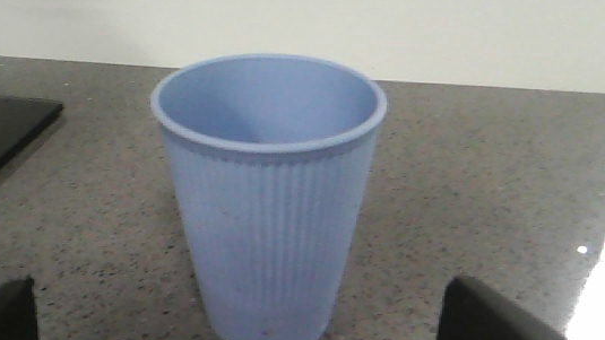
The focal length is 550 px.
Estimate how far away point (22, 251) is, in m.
0.29
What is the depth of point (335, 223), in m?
0.19
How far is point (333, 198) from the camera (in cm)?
17.8
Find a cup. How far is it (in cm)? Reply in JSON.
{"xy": [271, 202], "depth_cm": 17.1}
